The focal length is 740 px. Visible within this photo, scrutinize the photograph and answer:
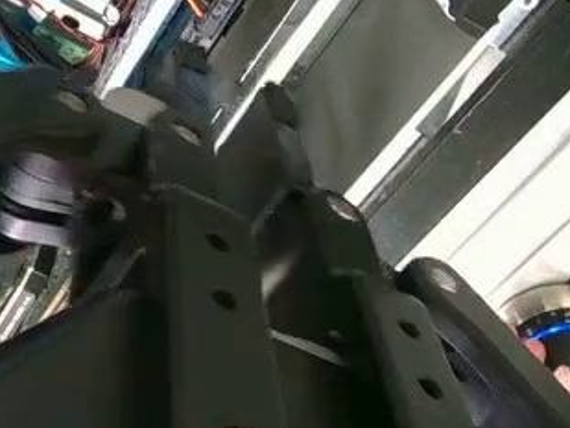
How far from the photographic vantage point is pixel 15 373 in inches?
2.67

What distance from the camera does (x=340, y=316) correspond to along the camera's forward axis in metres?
0.104

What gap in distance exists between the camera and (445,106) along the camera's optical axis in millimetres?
213

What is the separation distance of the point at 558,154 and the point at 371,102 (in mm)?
182

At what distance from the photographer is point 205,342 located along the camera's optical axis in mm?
75

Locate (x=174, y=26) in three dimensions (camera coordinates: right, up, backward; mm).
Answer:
(-33, 57, -217)

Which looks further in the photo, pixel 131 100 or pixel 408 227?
pixel 408 227

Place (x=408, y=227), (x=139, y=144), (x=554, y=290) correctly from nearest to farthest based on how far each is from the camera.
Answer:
1. (x=139, y=144)
2. (x=408, y=227)
3. (x=554, y=290)

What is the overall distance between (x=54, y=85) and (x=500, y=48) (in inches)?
5.33

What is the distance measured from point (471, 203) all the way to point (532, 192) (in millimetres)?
34

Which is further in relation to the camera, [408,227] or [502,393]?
[408,227]

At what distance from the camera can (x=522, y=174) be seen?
443 millimetres

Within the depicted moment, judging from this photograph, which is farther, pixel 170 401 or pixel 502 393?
pixel 502 393

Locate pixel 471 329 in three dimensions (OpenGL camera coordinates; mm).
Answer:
(27, -17, -117)

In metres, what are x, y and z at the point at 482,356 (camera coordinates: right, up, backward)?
(0.028, -0.020, -0.114)

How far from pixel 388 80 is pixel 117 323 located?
223 mm

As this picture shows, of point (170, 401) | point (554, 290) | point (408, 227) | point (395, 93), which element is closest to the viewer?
point (170, 401)

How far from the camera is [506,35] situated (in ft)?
0.663

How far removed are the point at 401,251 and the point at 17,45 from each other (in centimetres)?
17.8

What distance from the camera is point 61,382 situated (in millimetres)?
70

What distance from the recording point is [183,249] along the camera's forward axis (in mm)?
86

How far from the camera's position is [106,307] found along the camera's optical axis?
82 mm
